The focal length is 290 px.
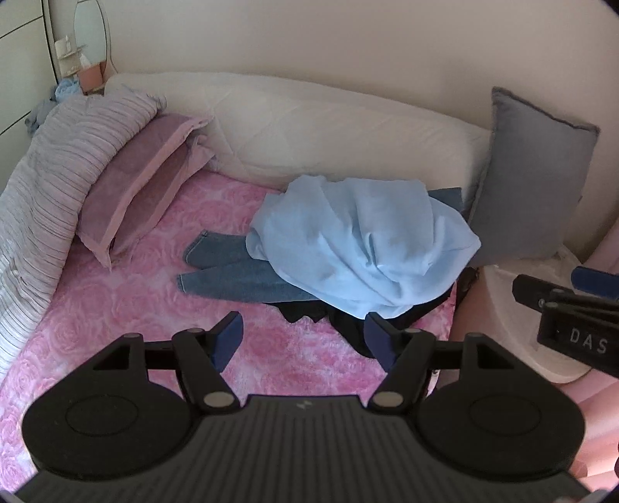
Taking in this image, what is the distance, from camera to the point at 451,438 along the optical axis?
4.4 centimetres

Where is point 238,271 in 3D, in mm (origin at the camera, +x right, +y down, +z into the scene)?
(-136, 50, 586)

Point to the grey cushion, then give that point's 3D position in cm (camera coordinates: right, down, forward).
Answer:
(530, 186), at (49.0, -13.2, 47.4)

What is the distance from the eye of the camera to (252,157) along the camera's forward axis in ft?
2.451

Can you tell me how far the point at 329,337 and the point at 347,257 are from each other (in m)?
0.170

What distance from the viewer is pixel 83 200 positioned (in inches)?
21.61

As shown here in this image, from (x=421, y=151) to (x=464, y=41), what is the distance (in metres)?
0.332

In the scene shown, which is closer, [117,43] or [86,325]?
[86,325]

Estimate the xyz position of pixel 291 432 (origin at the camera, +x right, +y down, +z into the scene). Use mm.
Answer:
(-3, 38, 50)

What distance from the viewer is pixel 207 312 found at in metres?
0.569

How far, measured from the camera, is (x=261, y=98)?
0.681 m

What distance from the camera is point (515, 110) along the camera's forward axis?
15.69 inches

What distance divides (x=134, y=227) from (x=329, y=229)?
1.672ft

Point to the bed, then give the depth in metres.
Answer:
(128,310), 0.558 metres

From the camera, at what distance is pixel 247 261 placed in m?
0.590

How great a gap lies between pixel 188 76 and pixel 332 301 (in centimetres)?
83.6

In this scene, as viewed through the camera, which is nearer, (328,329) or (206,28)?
(328,329)

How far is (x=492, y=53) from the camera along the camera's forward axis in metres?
0.471

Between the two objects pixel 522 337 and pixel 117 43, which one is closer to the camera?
pixel 522 337
